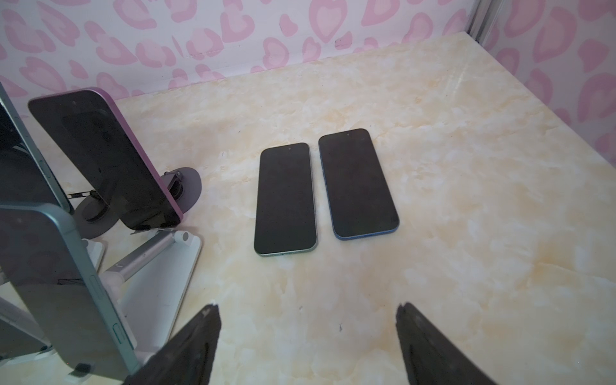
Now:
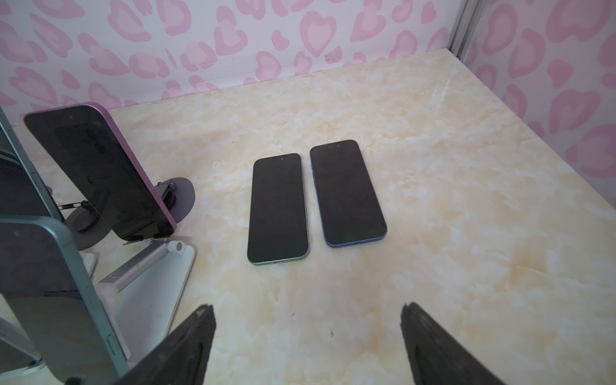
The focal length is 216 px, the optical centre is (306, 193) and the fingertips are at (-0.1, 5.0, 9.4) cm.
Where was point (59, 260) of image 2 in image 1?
[65, 248]
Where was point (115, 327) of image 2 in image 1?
[122, 316]
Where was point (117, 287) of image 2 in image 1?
[123, 276]
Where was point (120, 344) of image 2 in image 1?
[126, 333]
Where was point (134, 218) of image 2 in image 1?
[142, 207]
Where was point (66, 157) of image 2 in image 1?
[75, 147]
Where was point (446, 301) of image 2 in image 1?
[462, 298]
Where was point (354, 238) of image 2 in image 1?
[364, 230]
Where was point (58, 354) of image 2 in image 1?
[68, 341]
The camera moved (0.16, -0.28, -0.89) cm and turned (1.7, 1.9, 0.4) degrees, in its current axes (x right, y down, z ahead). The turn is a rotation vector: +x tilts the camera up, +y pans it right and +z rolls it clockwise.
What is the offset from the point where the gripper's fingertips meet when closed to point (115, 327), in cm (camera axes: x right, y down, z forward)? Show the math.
In image 1: (122, 316)
Lens distortion: small
With the camera's turn undone = (122, 316) rotated by (-1.7, -1.9, -0.4) degrees = (107, 330)
Shift in x = 107 - 115 = -8 px, too small to triangulate
Estimated depth: about 16.1 cm
Right of the camera: about -14.2 cm
Down from the camera: about 9.4 cm
From the fingertips = (right, down, depth) - fingertips = (-14.2, 9.4, 16.1) - (-0.1, 5.0, 9.4) = (-14.1, 4.4, 6.7) cm
Between the fingers? no
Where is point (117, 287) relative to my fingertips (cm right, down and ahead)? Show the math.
In image 1: (123, 276)
Lens distortion: small
With the camera's turn undone = (123, 276) rotated by (-1.7, -1.9, -0.4) degrees = (109, 287)
Shift in x = 109 - 117 = -8 px, too small to triangulate
Estimated depth: about 18.6 cm
Right of the camera: about -16.3 cm
Down from the camera: about 7.6 cm
From the fingertips = (right, down, depth) - fingertips = (-16.3, 7.6, 18.6) - (-0.1, 5.0, 9.4) = (-16.2, 2.6, 9.2) cm
Between the fingers? no
